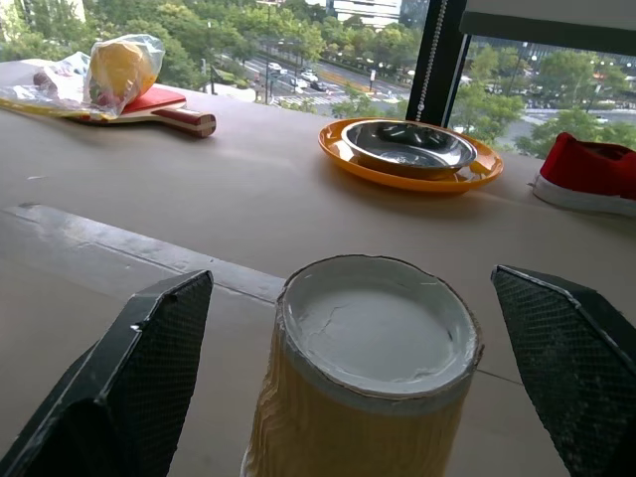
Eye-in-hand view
the surface at 557,184 minus the surface at 16,200 depth: 9 cm
camera range to the surface at 115,46: 43 cm
the surface at 428,420 z-depth: 7 cm
